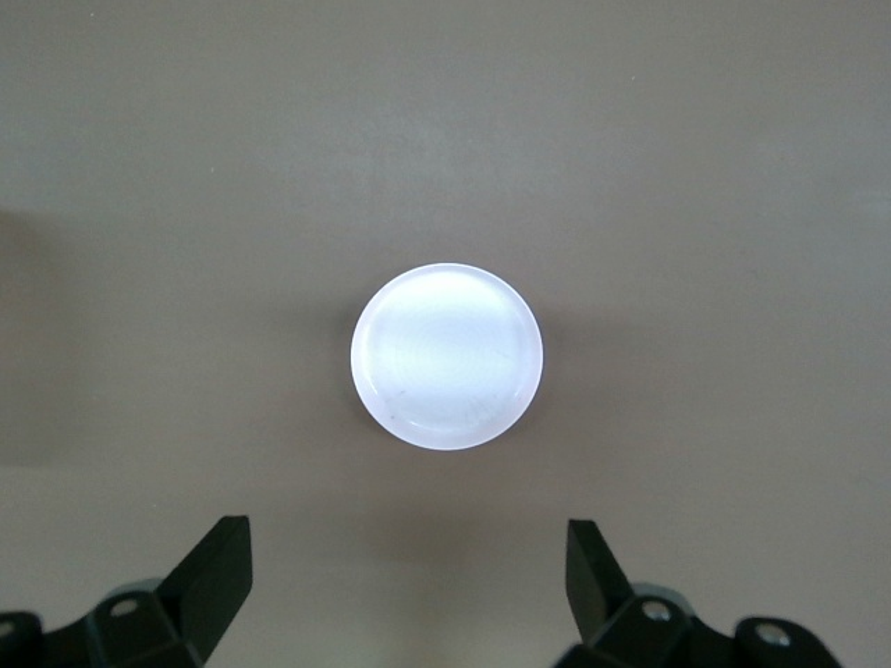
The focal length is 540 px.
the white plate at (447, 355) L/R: right
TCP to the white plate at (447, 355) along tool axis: 0.369 m
